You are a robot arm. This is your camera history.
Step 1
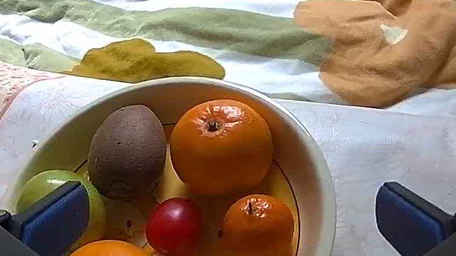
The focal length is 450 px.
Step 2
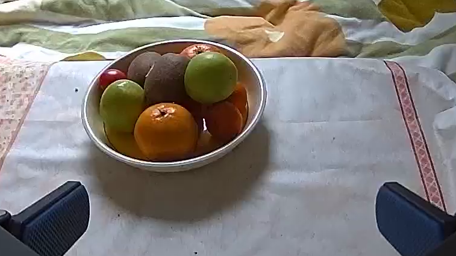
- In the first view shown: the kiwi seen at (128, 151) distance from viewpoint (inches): 10
